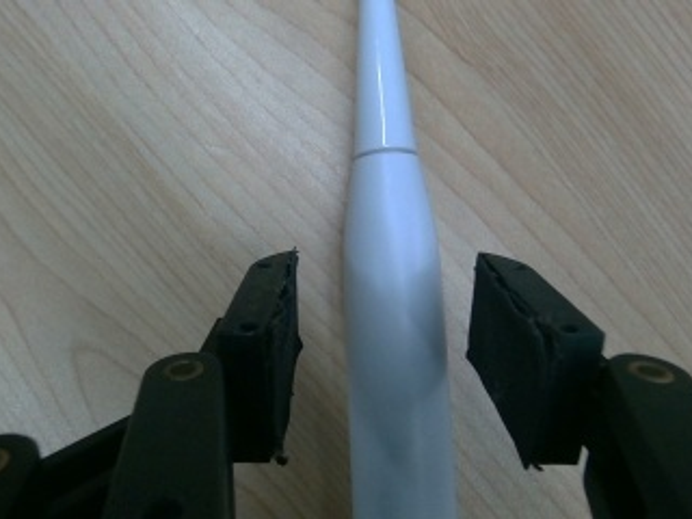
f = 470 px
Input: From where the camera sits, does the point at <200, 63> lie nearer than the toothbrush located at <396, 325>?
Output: no
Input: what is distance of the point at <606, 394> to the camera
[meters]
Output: ~0.065 m
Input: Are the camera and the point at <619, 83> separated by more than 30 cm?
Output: no
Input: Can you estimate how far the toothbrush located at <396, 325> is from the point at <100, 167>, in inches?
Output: ~3.5 in
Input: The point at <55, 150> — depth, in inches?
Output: ~4.8 in
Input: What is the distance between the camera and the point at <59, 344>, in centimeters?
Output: ~12.0 cm
